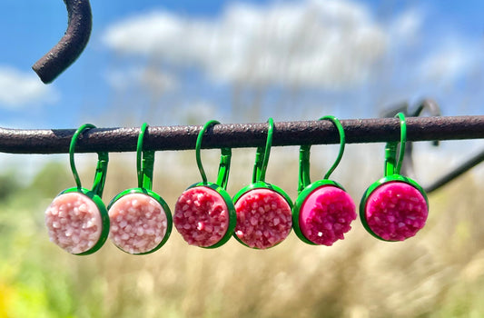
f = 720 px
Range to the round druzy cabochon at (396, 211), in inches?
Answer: 5.5 inches
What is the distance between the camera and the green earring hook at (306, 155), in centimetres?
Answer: 14.2 centimetres
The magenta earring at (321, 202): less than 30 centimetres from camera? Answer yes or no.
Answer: yes
